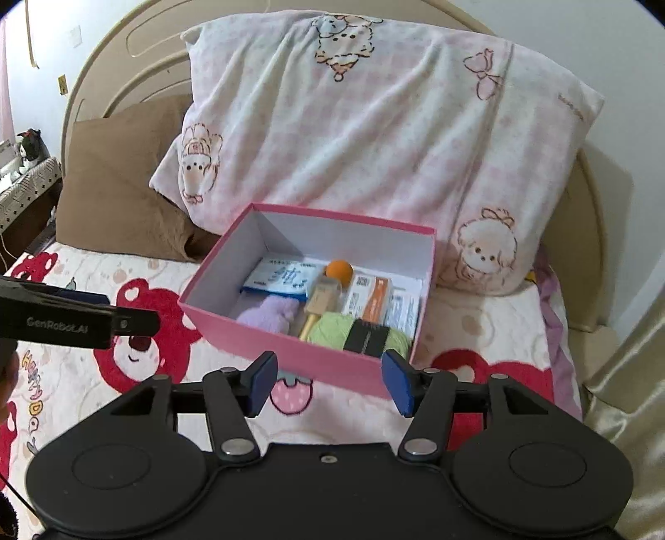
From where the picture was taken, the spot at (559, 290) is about 40.5 cm away.
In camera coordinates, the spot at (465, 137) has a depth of 33.0 cm.
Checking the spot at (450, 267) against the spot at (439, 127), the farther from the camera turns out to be the spot at (450, 267).
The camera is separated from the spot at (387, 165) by 39.3 cm.
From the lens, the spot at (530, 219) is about 34.9 cm away.
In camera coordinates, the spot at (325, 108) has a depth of 37.4 cm.
